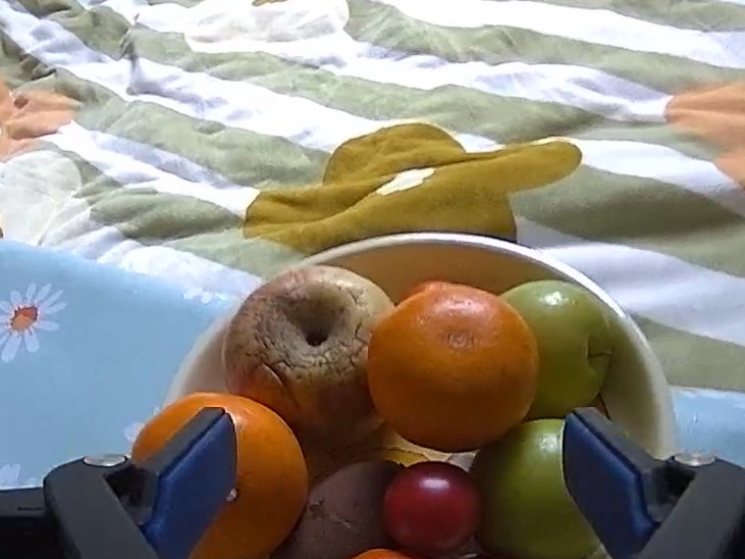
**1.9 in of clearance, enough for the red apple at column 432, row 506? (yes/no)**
Yes.

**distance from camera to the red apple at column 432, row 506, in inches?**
Approx. 9.0 in.

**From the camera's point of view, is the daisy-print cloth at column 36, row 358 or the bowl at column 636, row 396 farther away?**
The daisy-print cloth.

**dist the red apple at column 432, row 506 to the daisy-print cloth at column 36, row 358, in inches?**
Approx. 9.8 in.

